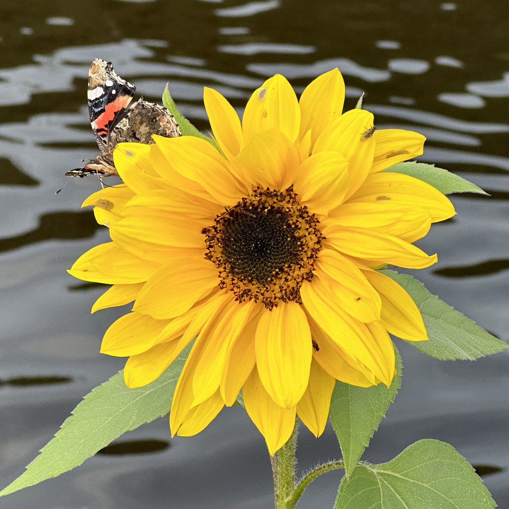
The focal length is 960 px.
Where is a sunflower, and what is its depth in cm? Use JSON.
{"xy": [264, 255], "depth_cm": 33.5}
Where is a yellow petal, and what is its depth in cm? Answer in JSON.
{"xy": [378, 247], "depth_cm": 30.3}
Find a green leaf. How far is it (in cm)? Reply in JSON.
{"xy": [359, 415], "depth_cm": 31.4}
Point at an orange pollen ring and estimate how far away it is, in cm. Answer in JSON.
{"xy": [264, 247], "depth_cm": 33.4}
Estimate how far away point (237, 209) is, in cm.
33.9
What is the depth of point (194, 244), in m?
0.337
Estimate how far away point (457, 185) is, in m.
0.330
